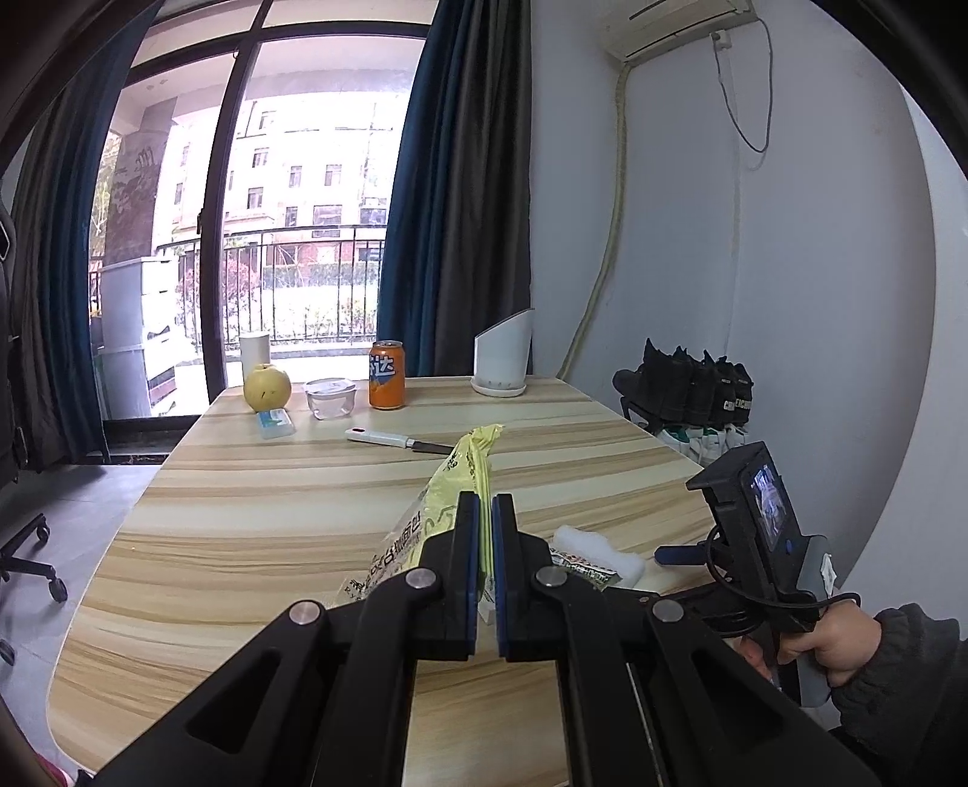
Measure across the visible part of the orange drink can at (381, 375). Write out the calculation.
True span ≈ 6.2 cm
Edges: (368, 375), (405, 375)
Span in the image = 405 - 368 = 37 px
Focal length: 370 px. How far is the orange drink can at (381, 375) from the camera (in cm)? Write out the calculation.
Distance = focal length · true span / span in the image = 370 · 6.2 / 37 = 62.0 cm
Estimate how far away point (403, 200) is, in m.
1.17
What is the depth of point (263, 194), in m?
1.25
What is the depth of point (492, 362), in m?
0.72
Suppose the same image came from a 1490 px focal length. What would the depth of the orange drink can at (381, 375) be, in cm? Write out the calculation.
Distance = focal length · true span / span in the image = 1490 · 6.2 / 37 = 249.7 cm
